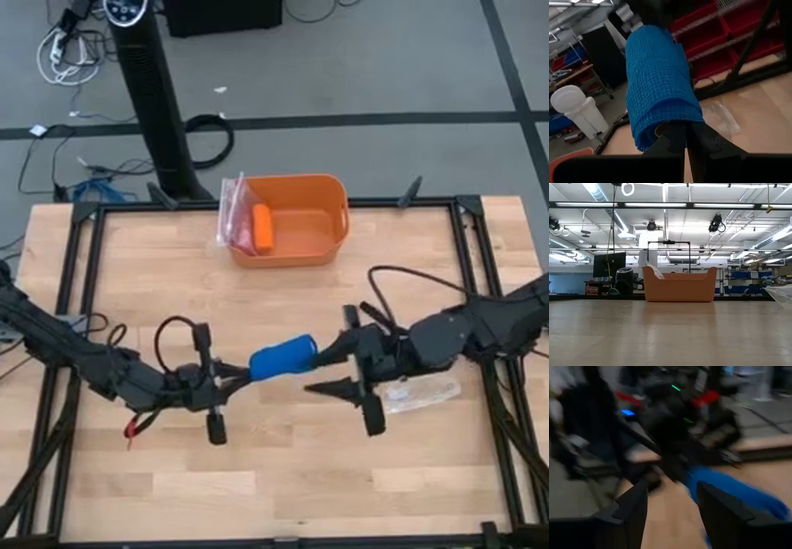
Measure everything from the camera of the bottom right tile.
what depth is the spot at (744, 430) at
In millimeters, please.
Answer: around 2730 millimeters
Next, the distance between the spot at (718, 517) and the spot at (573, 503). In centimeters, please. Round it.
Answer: around 196 centimeters
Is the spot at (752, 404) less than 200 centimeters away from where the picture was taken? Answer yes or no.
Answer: no
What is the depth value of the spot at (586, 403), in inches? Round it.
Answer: around 61 inches
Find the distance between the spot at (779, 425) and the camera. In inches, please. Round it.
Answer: around 106 inches
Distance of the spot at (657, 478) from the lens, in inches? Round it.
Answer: around 11 inches
